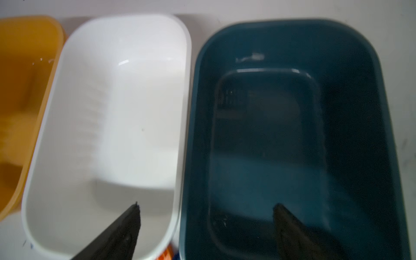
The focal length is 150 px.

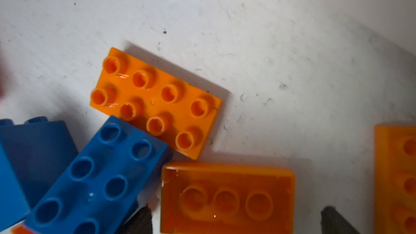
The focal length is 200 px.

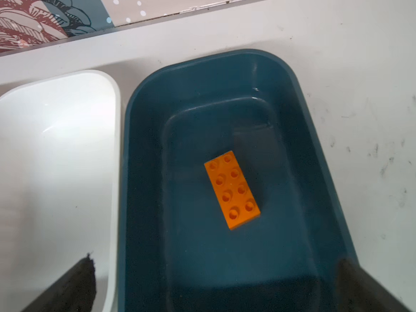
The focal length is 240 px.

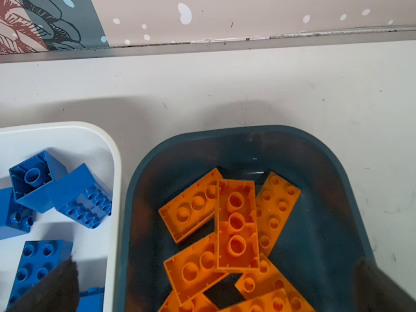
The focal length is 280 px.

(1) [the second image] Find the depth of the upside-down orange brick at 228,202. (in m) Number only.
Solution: 0.098
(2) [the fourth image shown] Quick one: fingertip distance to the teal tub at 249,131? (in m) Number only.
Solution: 0.140
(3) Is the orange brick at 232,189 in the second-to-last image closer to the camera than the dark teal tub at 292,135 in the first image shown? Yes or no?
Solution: no
